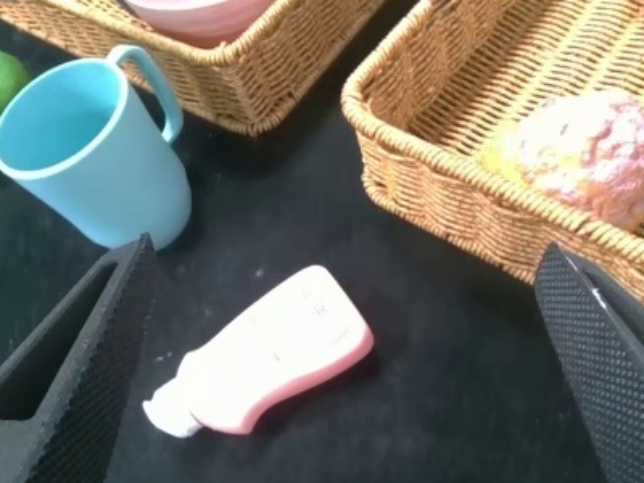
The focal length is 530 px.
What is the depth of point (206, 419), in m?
0.251
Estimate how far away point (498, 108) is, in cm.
30.8
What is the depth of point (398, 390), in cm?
25.3
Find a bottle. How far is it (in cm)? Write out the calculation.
Pixel: (271, 351)
Endpoints: (159, 429), (351, 301)
Apparent size = sqrt((351 - 159)^2 + (429 - 301)^2) = 231 px
True size: about 11.3 cm
Depth = focal length * true size / apparent size = 530 * 11.3 / 231 = 25.9 cm
